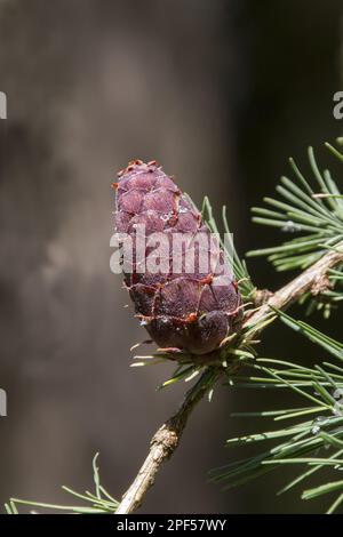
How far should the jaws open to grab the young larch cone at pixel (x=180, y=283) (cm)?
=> 1.5 cm
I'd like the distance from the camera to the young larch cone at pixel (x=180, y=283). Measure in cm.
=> 17.2 cm
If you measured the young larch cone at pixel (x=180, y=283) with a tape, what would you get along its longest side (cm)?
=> 3.1 cm
